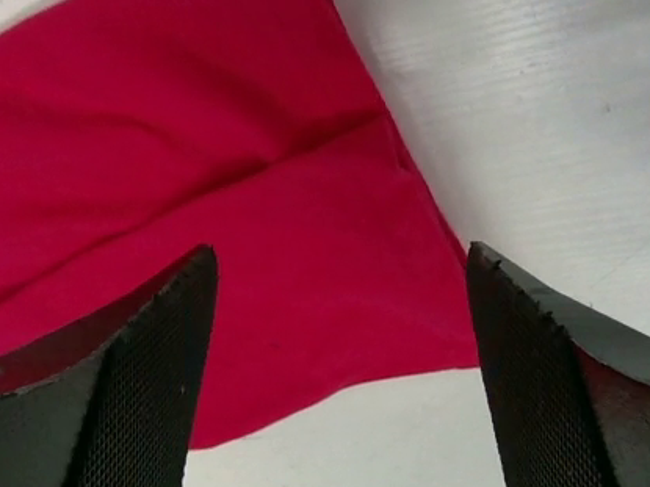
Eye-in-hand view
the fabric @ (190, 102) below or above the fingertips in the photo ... above
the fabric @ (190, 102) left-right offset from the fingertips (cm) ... left by 5.0
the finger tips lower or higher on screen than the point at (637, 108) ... lower
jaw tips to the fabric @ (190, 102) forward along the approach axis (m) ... 0.063
